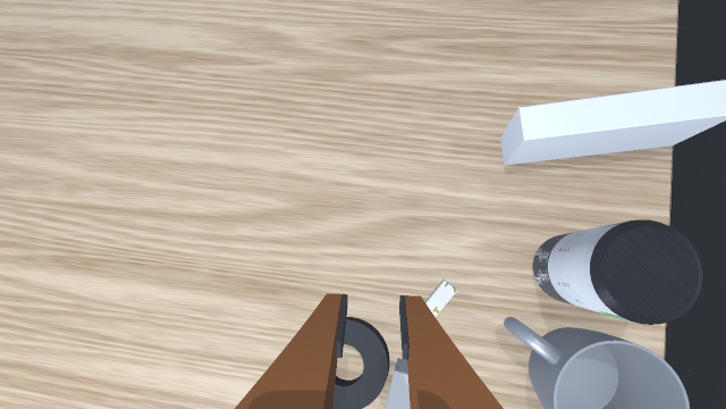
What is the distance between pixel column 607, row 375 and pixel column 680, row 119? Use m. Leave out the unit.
0.191

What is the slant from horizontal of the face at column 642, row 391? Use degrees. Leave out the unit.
87

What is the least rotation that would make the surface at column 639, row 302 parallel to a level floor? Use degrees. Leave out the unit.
0

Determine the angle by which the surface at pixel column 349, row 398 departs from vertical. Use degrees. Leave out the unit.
90

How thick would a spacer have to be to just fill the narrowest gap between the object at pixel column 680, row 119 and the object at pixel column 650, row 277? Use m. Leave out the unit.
0.062

